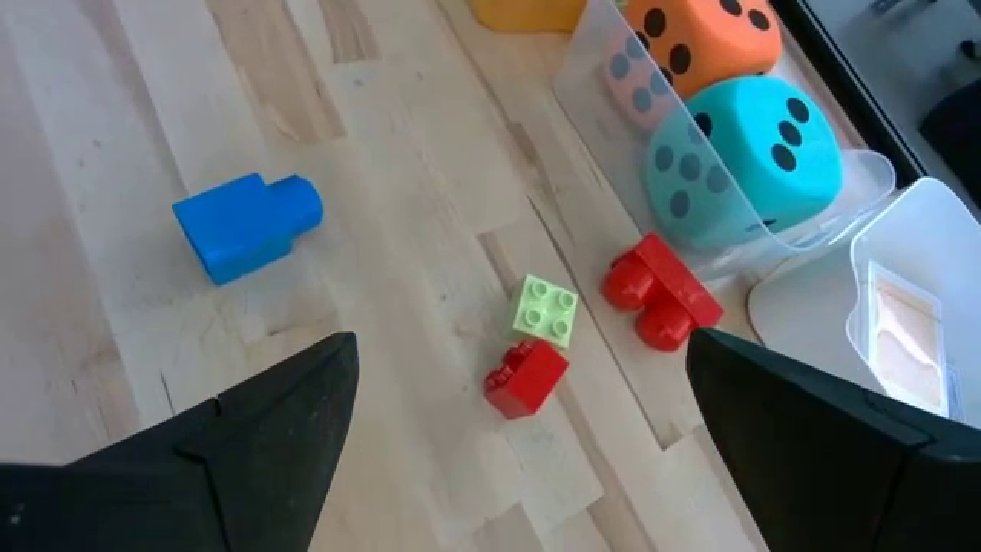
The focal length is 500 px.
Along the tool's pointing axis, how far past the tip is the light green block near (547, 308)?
around 14.5 cm
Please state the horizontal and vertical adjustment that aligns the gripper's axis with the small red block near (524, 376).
right: 0.6 cm / down: 7.1 cm
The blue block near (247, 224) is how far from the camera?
around 21.6 cm
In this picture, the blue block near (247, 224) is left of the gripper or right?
left
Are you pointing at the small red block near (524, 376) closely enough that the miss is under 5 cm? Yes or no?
no
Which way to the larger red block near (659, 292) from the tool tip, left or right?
right
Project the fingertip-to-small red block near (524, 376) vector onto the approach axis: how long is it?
around 10.6 cm
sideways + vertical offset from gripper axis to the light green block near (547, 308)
right: 2.0 cm / down: 5.4 cm
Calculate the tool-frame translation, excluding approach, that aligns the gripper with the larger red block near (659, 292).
right: 8.7 cm / down: 5.5 cm
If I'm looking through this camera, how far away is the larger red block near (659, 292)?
around 28.6 cm
